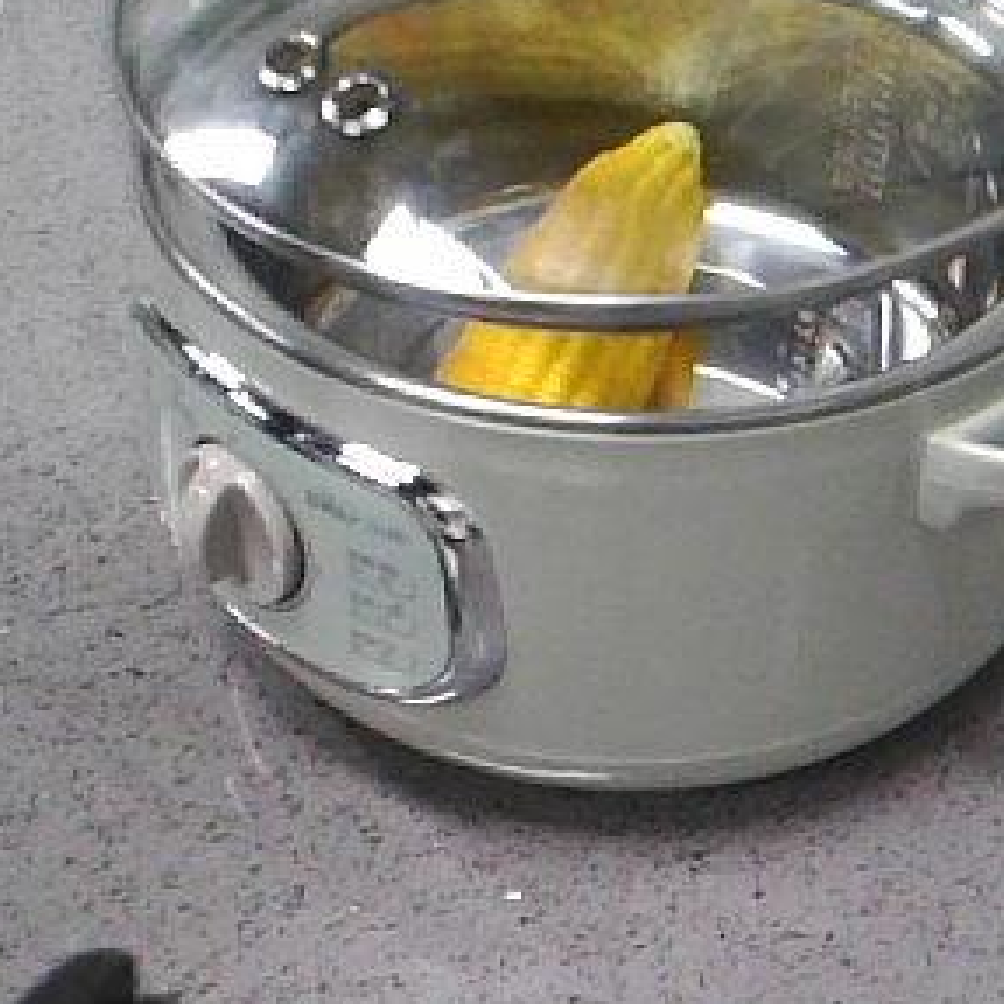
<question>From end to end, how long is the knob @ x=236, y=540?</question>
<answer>Roughly 0.038 m.</answer>
